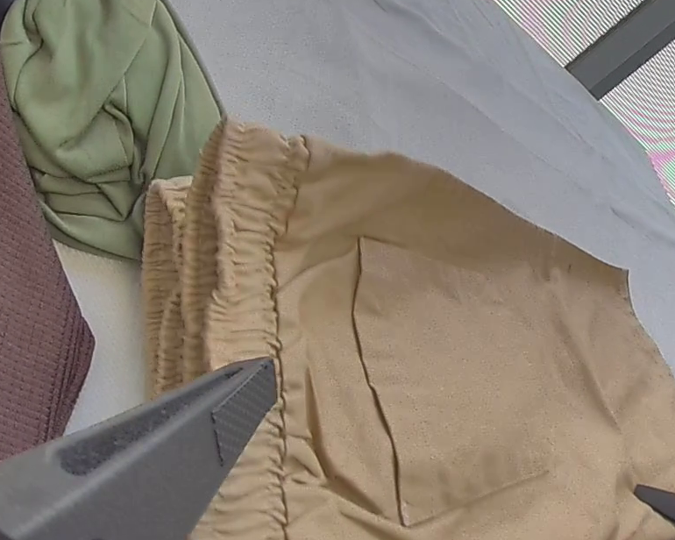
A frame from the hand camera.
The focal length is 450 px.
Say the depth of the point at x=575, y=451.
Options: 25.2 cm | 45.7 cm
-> 25.2 cm
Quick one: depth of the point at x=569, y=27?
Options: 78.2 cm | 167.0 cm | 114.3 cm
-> 114.3 cm
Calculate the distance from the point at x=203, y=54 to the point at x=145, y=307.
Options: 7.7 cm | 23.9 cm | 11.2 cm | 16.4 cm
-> 16.4 cm
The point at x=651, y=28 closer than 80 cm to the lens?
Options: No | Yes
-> No
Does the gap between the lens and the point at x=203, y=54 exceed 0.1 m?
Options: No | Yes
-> Yes
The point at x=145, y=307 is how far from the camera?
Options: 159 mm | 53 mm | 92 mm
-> 159 mm
